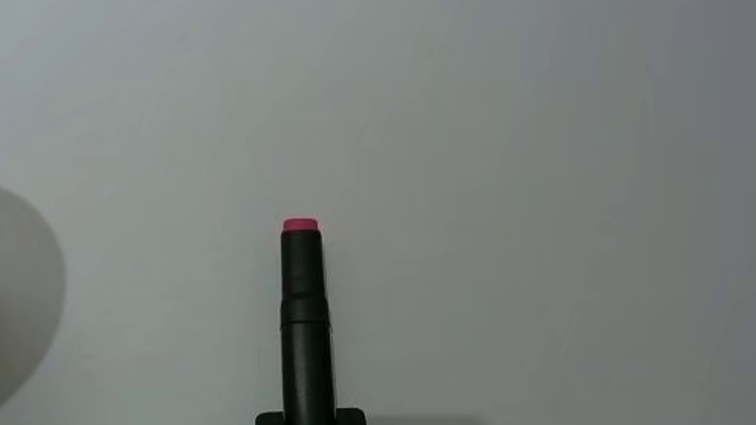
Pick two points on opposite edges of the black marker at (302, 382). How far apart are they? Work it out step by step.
True span ≈ 1.4 cm
Edge pixels: (283, 384), (333, 381)
Span in the image = √((333 − 283)² + (384 − 381)²) = 50 px
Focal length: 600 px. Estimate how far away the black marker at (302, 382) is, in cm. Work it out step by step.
Distance from the camera = focal length × true span / span in the image = 600 × 1.4 / 50 = 16.8 cm
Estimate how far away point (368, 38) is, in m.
0.278
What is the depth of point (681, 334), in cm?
23.1
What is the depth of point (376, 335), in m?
0.227
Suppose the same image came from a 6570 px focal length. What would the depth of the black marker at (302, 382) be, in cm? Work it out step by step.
Distance from the camera = focal length × true span / span in the image = 6570 × 1.4 / 50 = 184.0 cm
